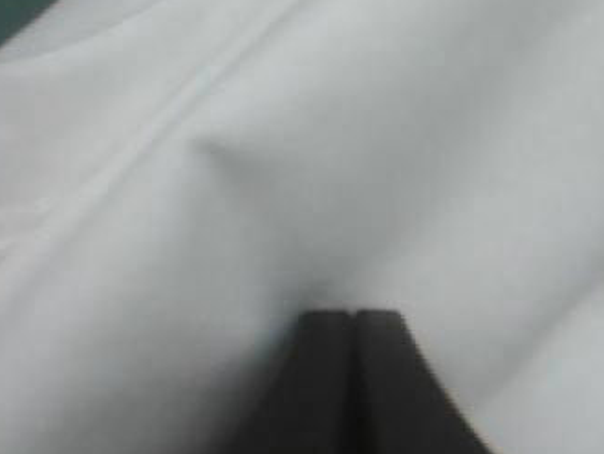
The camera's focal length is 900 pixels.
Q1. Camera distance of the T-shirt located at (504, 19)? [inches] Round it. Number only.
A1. 5

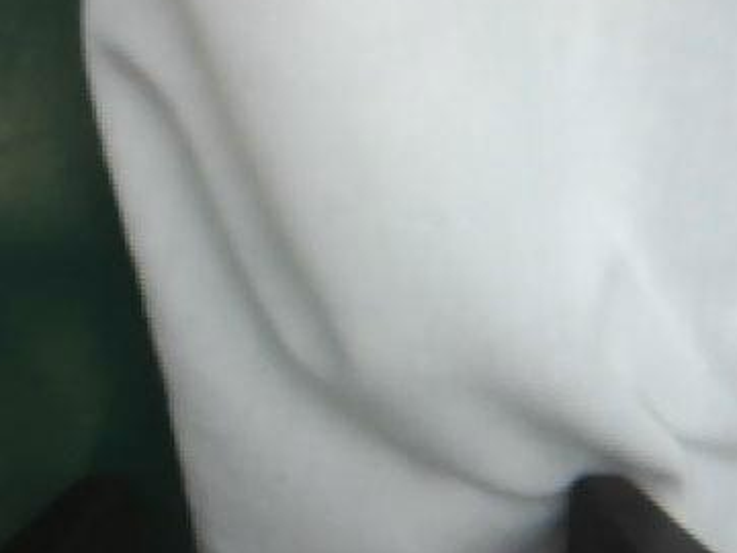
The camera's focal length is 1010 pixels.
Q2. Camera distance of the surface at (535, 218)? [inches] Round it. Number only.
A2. 4

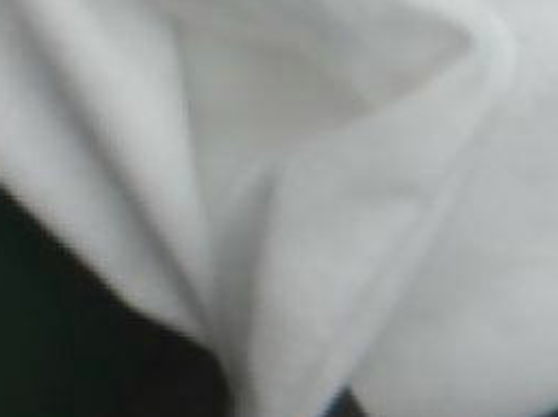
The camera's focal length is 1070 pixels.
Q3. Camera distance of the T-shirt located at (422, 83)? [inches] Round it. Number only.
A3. 4

